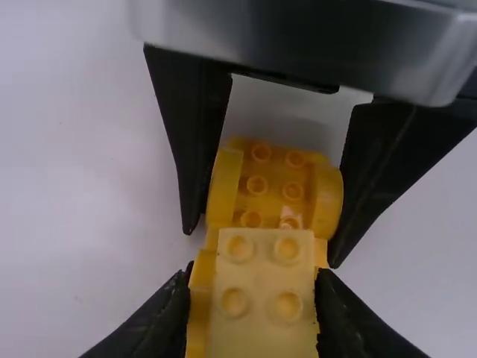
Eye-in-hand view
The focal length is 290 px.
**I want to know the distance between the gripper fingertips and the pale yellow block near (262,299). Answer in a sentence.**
The separation between the fingertips and the pale yellow block near (262,299) measures 0.8 cm.

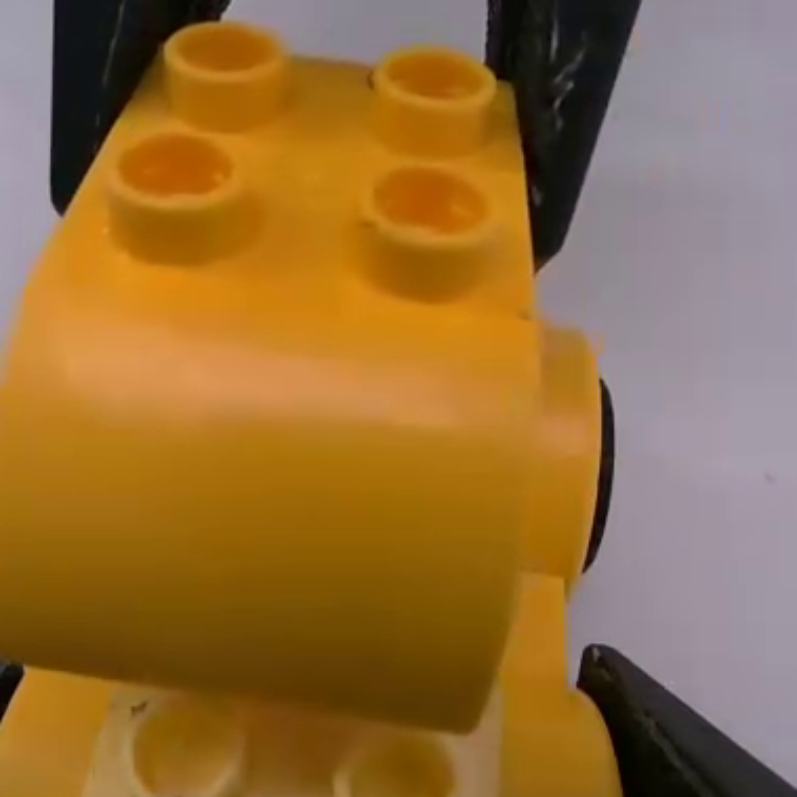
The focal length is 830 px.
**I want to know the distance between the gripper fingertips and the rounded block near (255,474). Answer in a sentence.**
The separation between the fingertips and the rounded block near (255,474) measures 5.4 cm.

